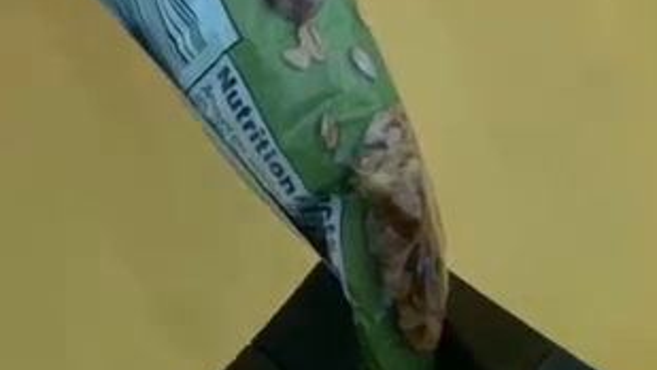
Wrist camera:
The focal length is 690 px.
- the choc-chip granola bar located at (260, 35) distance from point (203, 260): 9.2 cm
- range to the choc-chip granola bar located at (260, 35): 7.5 cm
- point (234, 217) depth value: 15.8 cm
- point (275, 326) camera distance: 8.0 cm
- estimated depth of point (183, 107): 15.4 cm
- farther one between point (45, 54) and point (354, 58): point (45, 54)
